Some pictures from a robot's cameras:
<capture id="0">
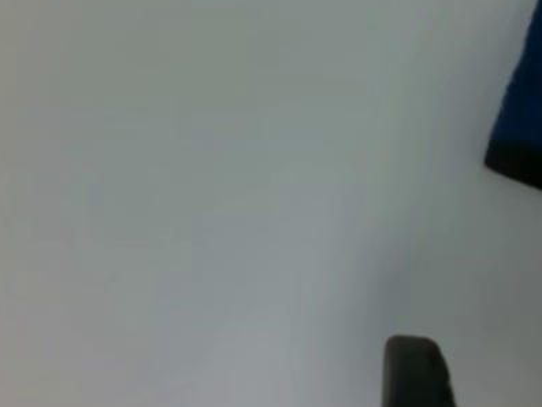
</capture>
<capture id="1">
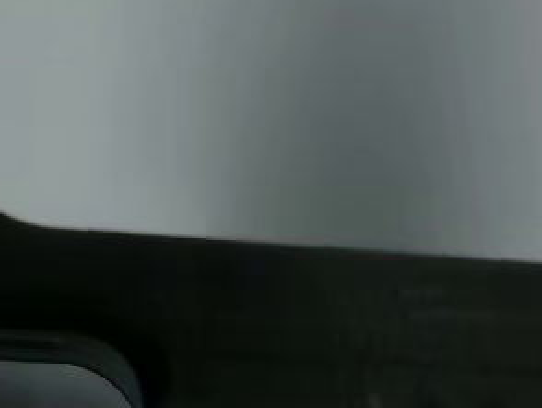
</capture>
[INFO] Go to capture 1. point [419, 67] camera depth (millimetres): 410
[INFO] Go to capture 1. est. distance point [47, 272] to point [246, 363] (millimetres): 211
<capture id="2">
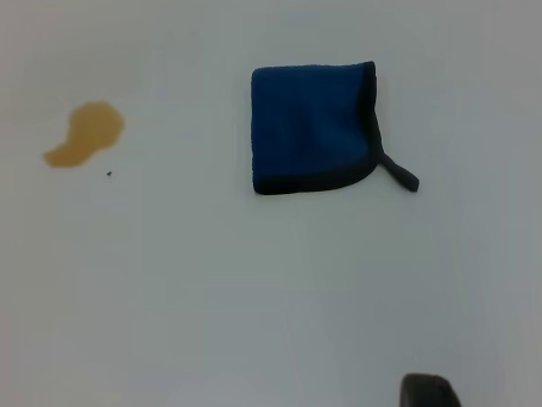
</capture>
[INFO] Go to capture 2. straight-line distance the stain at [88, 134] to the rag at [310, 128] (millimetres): 190
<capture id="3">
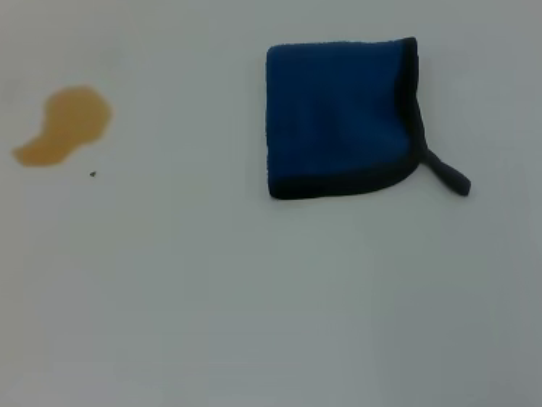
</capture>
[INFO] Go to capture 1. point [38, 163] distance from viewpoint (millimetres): 398
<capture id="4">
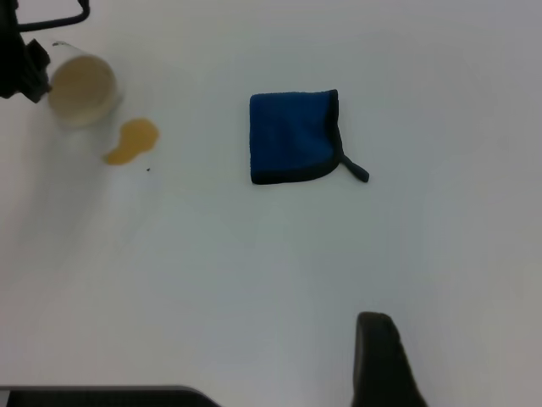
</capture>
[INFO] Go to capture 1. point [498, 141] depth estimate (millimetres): 419
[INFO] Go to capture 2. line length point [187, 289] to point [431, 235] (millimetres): 188
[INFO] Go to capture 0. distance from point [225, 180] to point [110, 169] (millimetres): 42
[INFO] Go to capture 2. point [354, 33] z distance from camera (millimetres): 666
